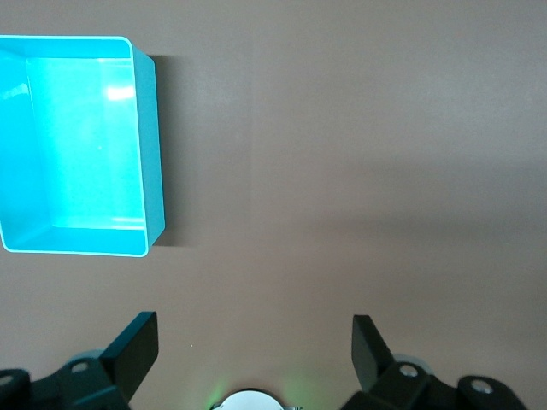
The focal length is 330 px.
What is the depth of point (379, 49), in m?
0.531
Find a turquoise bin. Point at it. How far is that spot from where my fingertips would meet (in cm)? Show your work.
Where the fingertips would meet: pixel (255, 333), depth ≈ 16.4 cm
Turquoise bin: pixel (82, 192), depth ≈ 60.9 cm
Ahead = object depth - fingertip depth = 60.9 - 16.4 = 44.5 cm
Right of the fingertips ≈ -34.8 cm
Down from the fingertips ≈ -9.2 cm
Distance = sqrt(ahead^2 + right^2 + down^2) = sqrt(44.5^2 + (-34.8)^2 + (-9.2)^2) = 57.2 cm
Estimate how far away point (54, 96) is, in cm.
57.2
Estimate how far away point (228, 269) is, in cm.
63.0
